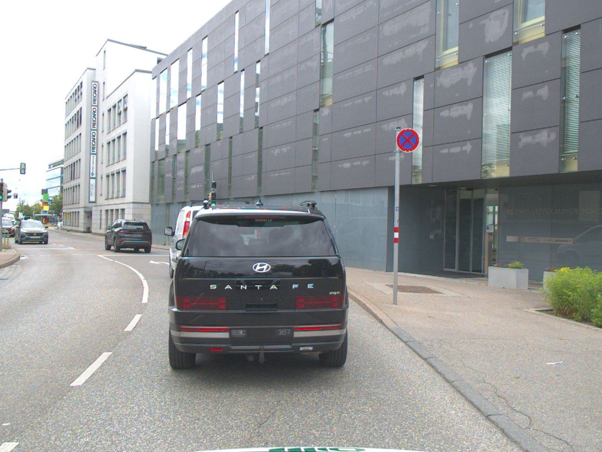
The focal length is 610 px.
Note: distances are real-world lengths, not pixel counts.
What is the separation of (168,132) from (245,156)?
15544 mm

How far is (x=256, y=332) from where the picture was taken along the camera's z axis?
18.4 feet

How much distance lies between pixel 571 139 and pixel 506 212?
18.3ft

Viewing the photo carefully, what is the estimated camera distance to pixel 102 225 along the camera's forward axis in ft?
226

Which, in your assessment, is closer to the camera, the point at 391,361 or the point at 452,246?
the point at 391,361

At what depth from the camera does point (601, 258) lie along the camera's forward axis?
1709cm

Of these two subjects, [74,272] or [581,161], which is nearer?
[581,161]

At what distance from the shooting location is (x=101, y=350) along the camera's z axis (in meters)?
7.35

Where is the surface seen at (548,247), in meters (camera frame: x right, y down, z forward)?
(7.43, 0.61, 18.50)

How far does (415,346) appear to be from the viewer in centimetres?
767

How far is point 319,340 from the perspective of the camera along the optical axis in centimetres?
574

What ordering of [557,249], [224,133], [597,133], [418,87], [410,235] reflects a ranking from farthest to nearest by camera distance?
1. [224,133]
2. [410,235]
3. [418,87]
4. [557,249]
5. [597,133]

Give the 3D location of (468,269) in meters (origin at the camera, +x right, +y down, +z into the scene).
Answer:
(6.06, 1.50, 22.13)

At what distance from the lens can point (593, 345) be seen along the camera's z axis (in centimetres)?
797

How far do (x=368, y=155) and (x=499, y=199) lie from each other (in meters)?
4.65

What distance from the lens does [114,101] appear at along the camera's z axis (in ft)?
206

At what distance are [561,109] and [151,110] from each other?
150 ft

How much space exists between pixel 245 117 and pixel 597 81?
20.3m

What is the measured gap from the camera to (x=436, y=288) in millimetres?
14349

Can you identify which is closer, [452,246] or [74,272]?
[74,272]

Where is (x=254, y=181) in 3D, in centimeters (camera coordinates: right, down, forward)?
(-231, -211, 3018)

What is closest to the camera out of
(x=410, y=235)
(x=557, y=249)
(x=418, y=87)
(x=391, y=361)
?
(x=391, y=361)

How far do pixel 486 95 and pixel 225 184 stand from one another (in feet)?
64.0
